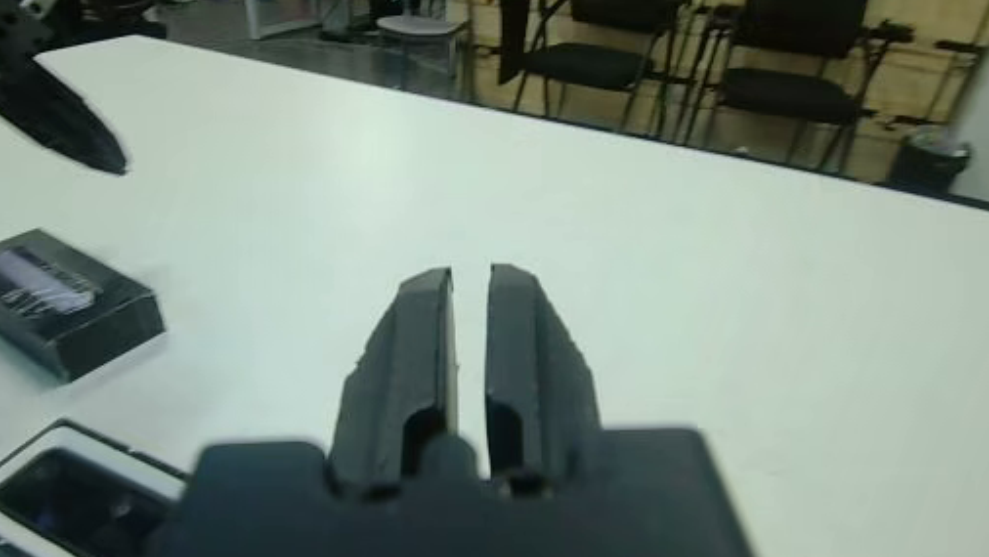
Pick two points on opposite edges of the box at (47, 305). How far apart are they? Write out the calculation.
Real size ≈ 6.1 cm
Endpoints: (19, 347), (83, 254)
Size in the image = √((83 - 19)² + (347 - 254)²) = 113 px
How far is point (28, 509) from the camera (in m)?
0.195
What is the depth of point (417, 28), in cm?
268.8
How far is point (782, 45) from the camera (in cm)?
227.3
